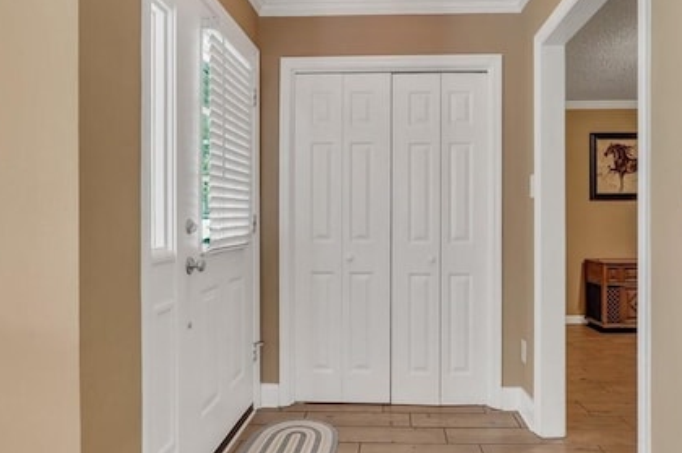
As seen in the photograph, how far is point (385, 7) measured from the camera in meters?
2.80

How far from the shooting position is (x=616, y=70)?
4.08m

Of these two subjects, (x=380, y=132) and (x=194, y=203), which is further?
(x=380, y=132)

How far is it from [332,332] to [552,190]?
1.54 metres

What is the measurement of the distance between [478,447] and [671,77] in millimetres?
1878

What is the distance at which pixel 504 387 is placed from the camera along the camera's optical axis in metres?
2.72

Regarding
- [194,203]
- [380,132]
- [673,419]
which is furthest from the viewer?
[380,132]

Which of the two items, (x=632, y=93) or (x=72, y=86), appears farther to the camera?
(x=632, y=93)

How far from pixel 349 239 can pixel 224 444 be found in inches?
50.7

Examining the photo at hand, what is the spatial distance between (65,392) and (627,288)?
16.1ft

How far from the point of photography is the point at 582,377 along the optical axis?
10.7 feet

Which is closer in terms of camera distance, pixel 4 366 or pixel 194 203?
pixel 4 366

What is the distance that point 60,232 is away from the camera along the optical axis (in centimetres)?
131

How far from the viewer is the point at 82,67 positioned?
4.32ft

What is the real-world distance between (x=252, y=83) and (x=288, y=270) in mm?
1115

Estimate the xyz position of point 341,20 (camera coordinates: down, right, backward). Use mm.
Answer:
(-1243, 18, -2871)

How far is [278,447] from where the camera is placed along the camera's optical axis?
2386 millimetres

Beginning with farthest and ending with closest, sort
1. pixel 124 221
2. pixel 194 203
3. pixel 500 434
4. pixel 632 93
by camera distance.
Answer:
1. pixel 632 93
2. pixel 500 434
3. pixel 194 203
4. pixel 124 221

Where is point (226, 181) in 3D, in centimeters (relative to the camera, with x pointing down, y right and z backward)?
(-22, -55, -238)

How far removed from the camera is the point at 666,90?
3.99 ft

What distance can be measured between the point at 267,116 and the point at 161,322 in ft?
5.15

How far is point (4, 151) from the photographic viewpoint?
134 cm

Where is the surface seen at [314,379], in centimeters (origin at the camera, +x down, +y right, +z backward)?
(95, -15, -295)
